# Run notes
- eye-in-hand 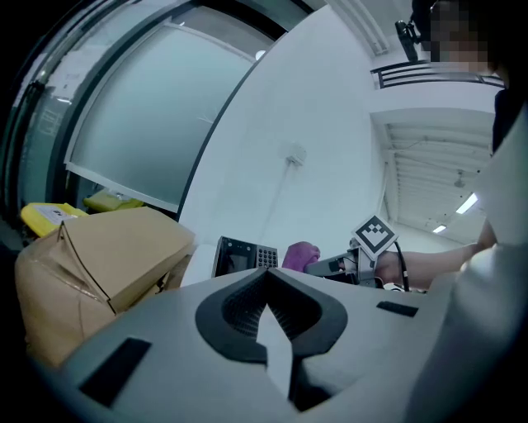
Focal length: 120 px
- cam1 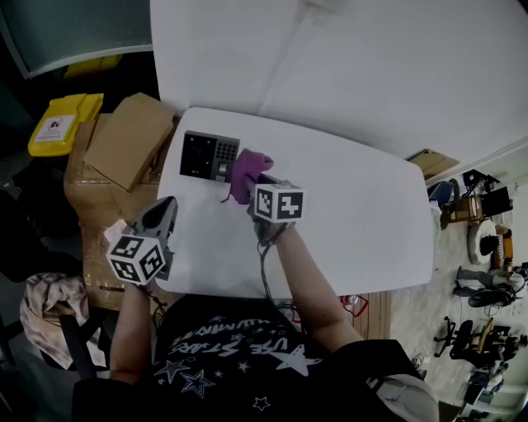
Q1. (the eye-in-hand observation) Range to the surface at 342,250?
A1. 43.0 inches

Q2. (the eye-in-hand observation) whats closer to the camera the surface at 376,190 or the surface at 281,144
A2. the surface at 281,144

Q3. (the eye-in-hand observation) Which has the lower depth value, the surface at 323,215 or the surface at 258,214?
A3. the surface at 258,214

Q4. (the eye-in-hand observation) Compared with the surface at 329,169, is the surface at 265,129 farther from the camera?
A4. no

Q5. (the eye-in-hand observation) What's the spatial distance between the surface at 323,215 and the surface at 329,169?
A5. 12.0 inches

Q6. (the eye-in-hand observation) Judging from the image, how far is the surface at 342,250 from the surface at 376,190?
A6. 44.1 inches

